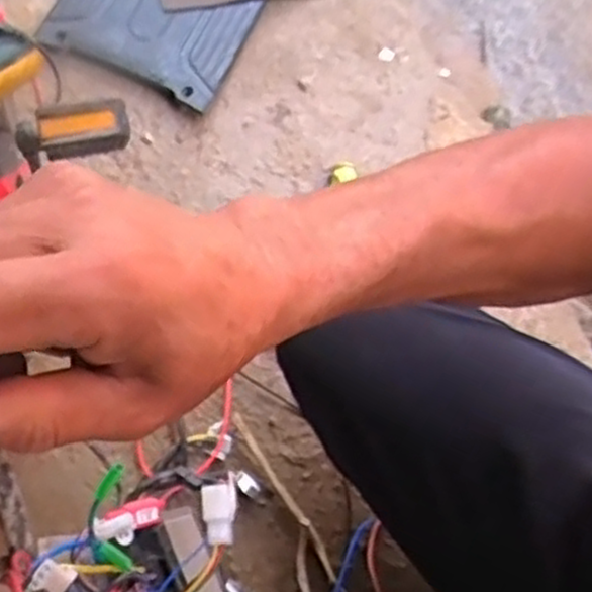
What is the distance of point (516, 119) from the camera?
1.195 metres

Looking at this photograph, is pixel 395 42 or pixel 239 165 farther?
pixel 395 42

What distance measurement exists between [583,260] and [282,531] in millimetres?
511

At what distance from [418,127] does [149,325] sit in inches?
30.32

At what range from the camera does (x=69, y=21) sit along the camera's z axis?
90.0cm

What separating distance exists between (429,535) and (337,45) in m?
0.629

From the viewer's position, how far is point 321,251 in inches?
11.39

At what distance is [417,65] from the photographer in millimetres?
970

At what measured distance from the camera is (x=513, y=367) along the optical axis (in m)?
0.571

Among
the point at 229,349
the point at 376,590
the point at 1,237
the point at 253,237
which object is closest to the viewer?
the point at 1,237

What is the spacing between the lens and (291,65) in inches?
36.94

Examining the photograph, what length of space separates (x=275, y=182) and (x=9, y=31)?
1.321 feet

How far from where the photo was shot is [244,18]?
3.142ft

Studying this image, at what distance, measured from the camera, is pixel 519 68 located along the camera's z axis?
1228 mm

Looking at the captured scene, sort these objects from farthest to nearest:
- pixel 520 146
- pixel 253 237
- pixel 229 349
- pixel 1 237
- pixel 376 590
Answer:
1. pixel 376 590
2. pixel 520 146
3. pixel 253 237
4. pixel 229 349
5. pixel 1 237

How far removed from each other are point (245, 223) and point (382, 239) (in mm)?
52

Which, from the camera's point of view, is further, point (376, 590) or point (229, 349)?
point (376, 590)

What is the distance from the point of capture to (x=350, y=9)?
989mm

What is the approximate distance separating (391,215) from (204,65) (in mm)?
664

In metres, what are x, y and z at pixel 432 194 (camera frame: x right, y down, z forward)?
(0.055, -0.041, 0.321)

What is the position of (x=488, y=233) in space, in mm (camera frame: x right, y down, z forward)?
(79, -26, 332)

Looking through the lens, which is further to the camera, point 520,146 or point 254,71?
point 254,71

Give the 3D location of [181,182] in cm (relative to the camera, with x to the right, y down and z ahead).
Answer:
(-13.2, -13.0, 87.8)
